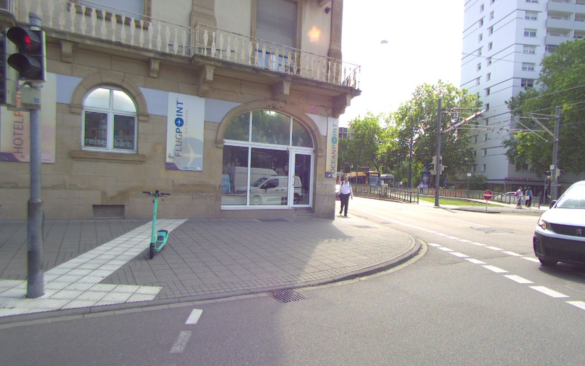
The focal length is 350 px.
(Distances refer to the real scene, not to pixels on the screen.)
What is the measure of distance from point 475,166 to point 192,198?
229 feet

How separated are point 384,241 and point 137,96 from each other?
7.80m

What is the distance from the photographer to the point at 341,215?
15.3 m

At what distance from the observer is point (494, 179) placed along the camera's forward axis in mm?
60129

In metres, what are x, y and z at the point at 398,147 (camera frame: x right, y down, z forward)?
(21.12, -6.78, 70.14)

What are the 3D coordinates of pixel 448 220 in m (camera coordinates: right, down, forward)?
(6.94, 1.60, 15.60)

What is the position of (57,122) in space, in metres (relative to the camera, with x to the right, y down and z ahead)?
(-6.06, -1.51, 9.27)

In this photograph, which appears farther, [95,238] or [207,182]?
[207,182]

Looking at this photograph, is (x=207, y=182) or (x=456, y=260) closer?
(x=456, y=260)

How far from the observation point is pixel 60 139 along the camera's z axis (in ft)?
30.6

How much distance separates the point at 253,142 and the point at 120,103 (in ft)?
13.7

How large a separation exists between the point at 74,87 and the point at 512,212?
852 inches

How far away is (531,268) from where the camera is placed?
6.62 meters

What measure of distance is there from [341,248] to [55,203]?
743 cm

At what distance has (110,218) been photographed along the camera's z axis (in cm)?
969

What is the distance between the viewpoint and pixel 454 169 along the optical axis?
2994 inches

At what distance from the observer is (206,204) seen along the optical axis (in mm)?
11280

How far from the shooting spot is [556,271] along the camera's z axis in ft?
21.1

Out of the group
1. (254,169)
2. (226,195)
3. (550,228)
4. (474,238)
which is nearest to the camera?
(550,228)

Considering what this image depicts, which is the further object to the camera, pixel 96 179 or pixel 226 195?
pixel 226 195

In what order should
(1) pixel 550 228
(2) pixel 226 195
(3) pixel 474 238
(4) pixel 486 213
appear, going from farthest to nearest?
(4) pixel 486 213
(2) pixel 226 195
(3) pixel 474 238
(1) pixel 550 228

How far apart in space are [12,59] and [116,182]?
641 centimetres

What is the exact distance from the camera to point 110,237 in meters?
7.46
